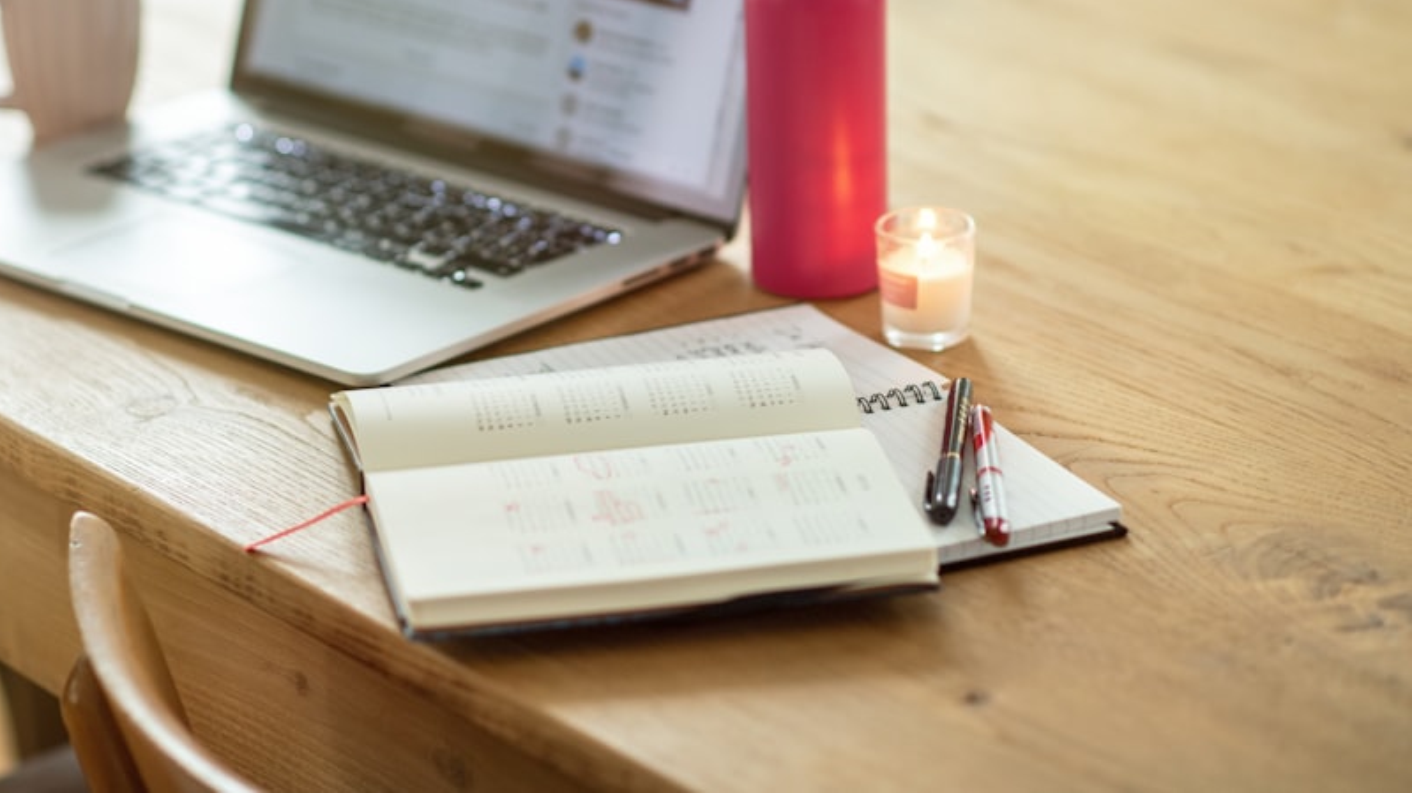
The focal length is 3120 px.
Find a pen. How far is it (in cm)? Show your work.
Location: (949, 456)
Edge pixels: (937, 521), (964, 378)
Span in pixels = √((964 − 937)² + (521 − 378)²) = 146 px
Actual span ≈ 5.6 cm
Depth = focal length × actual span / span in pixels = 3120 × 5.6 / 146 = 119.7 cm
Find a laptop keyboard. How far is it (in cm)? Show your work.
Location: (354, 203)
Edge pixels: (96, 165), (619, 239)
Span in pixels = √((619 − 96)² + (239 − 165)²) = 528 px
Actual span ≈ 24.7 cm
Depth = focal length × actual span / span in pixels = 3120 × 24.7 / 528 = 146.0 cm
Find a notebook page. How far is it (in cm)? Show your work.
Location: (889, 421)
Edge pixels: (423, 373), (1117, 506)
Span in pixels = √((1117 − 423)² + (506 − 373)²) = 707 px
Actual span ≈ 28.4 cm
Depth = focal length × actual span / span in pixels = 3120 × 28.4 / 707 = 125.3 cm
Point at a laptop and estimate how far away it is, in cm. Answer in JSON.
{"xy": [433, 32], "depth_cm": 152.6}
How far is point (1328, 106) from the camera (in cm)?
159.5
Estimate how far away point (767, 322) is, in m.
1.34
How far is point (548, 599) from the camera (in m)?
1.13
